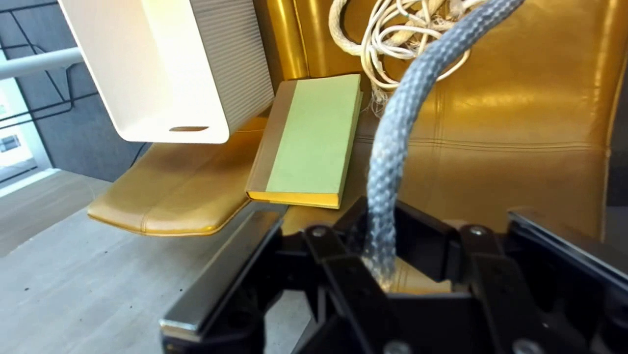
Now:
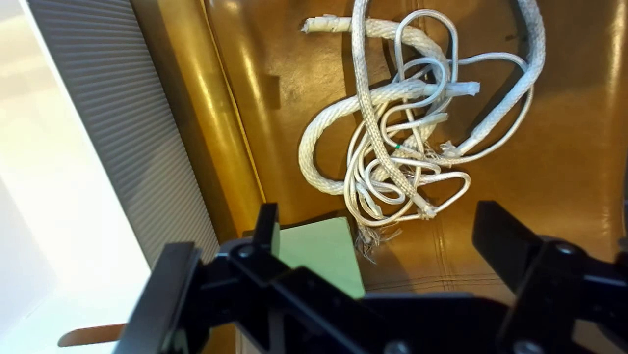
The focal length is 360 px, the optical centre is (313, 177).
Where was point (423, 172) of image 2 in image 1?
[428, 40]
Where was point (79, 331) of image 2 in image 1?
[180, 127]
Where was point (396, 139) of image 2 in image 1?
[410, 11]
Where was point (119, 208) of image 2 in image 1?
[192, 20]
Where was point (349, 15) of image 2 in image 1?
out of view
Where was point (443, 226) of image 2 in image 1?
[444, 92]
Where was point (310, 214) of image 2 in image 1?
[337, 71]
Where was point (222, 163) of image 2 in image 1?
[278, 20]
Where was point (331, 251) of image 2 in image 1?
[339, 94]
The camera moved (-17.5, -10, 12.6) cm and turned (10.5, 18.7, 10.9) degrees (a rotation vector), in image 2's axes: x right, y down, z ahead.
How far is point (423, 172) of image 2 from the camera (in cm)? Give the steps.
Match in image 1: (428, 40)
Lens distortion: small
With the camera's turn undone = (428, 40) rotated by (-10.5, -18.7, -10.9) degrees = (285, 108)
Disparity in x = 285 − 423 = -138 px
Pixels from centre = 285 − 313 = -28 px
Depth = (focal length × move right − pixels from centre × move ahead) / disparity = (360 × (-17.5) − (-28) × 12.6) / (-138) = (-6300 − (-352.8)) / (-138) = -5947.2 / (-138) = 43.1 cm
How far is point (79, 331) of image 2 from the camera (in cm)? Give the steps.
Match in image 1: (180, 127)
Lens distortion: small
With the camera's turn undone = (180, 127) rotated by (-10.5, -18.7, -10.9) degrees = (20, 234)
Disparity in y = 234 − 331 = -97 px
Pixels from centre = 234 − 177 = 57 px
Depth = (focal length × move down − pixels from centre × move ahead) / disparity = (360 × (-10) − 57 × 12.6) / (-97) = (-3600 − 718.2) / (-97) = -4318.2 / (-97) = 44.5 cm
